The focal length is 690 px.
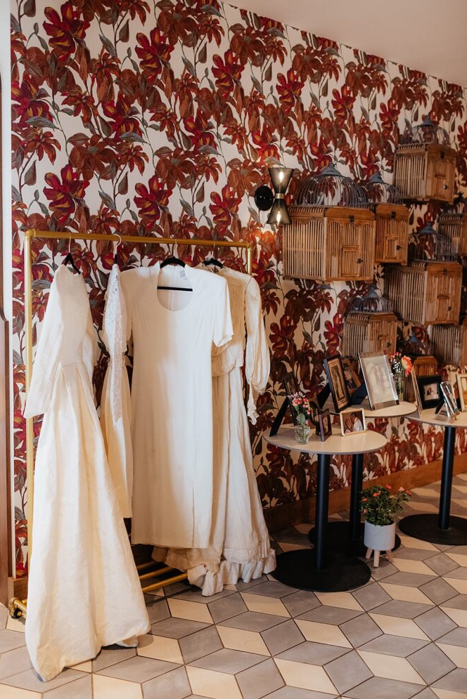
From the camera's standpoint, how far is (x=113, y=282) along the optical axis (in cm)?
295

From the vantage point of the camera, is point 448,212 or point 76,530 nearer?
point 76,530

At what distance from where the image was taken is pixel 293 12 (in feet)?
11.8

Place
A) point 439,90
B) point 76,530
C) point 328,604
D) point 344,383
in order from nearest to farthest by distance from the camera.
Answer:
point 76,530 < point 328,604 < point 344,383 < point 439,90

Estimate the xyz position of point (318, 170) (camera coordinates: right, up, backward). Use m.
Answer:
(0.50, 1.05, -4.03)

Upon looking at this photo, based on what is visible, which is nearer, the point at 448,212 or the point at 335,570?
the point at 335,570

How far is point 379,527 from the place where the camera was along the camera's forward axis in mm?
3614

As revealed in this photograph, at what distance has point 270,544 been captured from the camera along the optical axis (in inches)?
146

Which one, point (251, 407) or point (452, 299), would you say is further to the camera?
point (452, 299)

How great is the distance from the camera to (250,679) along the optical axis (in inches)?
104

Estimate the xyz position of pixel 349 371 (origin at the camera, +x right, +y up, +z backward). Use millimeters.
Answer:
(676, -131, -4029)

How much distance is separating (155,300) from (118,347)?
366mm

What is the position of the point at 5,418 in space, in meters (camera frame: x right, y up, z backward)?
(-1.01, -0.30, -3.05)

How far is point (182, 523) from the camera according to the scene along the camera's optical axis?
129 inches

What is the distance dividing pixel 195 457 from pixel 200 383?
353 mm

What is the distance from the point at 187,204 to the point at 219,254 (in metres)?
0.32

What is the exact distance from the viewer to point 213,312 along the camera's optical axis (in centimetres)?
318

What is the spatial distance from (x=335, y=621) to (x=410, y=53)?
3291 millimetres

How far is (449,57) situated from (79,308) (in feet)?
9.65

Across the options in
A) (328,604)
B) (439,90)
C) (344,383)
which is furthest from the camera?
(439,90)

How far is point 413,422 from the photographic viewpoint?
4831mm

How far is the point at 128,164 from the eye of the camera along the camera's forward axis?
10.7ft

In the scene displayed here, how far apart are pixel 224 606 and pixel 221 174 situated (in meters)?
2.15
